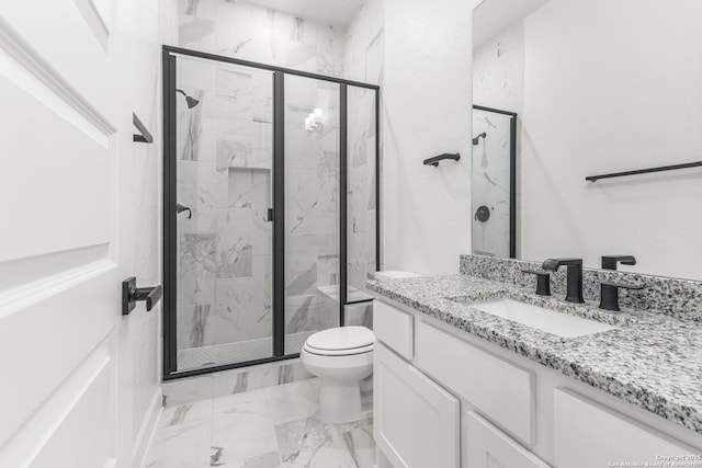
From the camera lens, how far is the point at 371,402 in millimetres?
1986

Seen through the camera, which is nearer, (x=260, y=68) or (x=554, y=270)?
(x=554, y=270)

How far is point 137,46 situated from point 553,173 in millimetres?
1667

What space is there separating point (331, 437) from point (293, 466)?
254mm

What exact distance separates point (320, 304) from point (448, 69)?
6.07 feet

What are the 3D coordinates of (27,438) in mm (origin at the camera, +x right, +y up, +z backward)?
(-347, -220, -354)

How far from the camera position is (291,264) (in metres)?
2.61

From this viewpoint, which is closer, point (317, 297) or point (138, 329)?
point (138, 329)

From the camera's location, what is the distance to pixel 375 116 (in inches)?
97.8

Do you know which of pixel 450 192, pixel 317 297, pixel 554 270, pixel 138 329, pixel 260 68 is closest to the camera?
pixel 554 270

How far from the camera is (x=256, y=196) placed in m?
2.58

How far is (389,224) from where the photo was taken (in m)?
2.38

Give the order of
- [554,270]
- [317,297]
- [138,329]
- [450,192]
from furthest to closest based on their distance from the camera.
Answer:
[317,297] > [450,192] > [138,329] > [554,270]

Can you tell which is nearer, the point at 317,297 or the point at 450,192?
the point at 450,192

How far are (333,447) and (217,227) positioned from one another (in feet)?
5.50

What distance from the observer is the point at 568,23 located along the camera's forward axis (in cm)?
116

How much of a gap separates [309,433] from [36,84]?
1.78 meters

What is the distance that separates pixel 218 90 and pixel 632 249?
2.59 metres

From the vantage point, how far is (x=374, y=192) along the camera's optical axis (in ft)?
8.15

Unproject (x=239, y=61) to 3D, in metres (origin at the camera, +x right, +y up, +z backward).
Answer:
(-0.72, 1.11, -2.12)

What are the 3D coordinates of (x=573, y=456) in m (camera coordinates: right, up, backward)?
(0.40, -0.40, -0.60)

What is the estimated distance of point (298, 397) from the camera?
2.04 metres

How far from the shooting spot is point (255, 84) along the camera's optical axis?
2543mm
